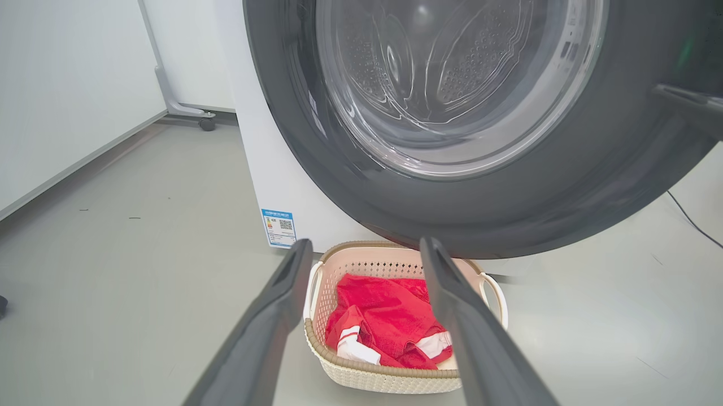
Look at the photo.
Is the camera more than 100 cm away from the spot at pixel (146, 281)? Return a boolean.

false

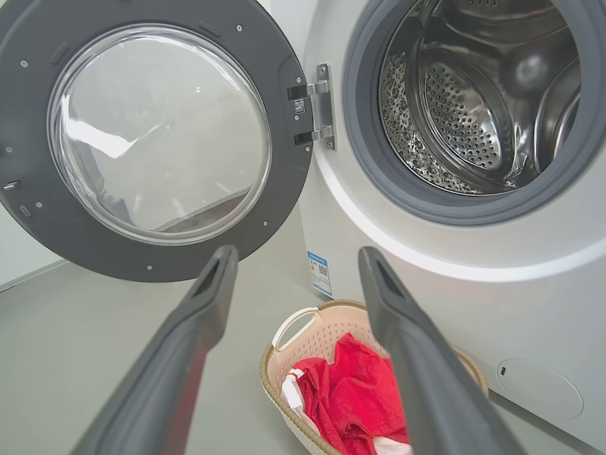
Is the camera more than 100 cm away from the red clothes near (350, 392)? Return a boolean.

false

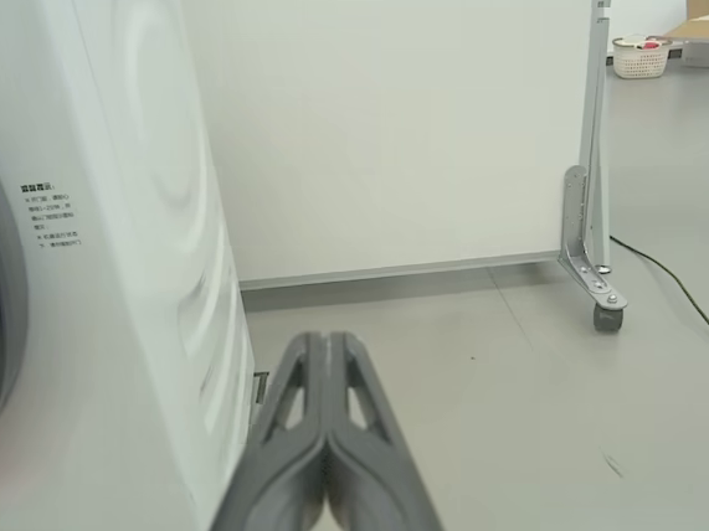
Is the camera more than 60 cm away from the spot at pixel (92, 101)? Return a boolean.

false

